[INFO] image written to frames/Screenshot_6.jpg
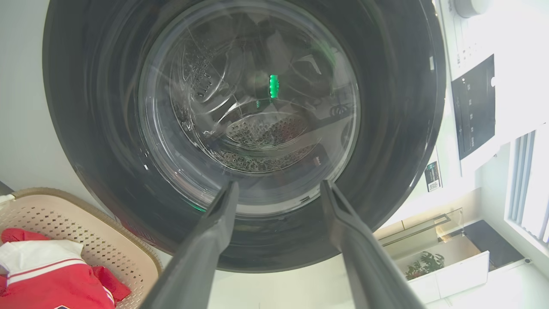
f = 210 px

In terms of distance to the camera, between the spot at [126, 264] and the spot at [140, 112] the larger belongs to the spot at [126, 264].
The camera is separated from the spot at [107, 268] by 359 millimetres.
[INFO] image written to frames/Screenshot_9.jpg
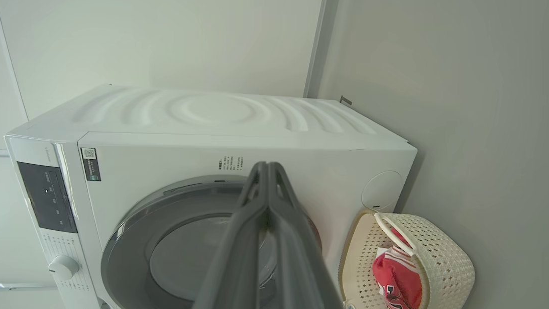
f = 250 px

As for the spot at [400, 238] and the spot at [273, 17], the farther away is the spot at [273, 17].
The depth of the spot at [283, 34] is 840 millimetres.
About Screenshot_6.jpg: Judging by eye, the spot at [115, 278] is 359 millimetres from the camera.
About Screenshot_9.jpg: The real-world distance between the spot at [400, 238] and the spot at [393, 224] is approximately 23 millimetres.
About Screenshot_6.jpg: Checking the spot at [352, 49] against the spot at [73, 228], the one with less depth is the spot at [352, 49].
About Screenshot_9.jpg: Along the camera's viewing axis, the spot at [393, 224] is 419 millimetres out.
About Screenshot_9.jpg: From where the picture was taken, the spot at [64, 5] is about 669 millimetres away.
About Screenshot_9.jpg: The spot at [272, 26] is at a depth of 822 millimetres.
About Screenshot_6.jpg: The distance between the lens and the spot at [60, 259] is 307 millimetres.
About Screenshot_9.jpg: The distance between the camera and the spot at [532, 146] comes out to 317 millimetres.
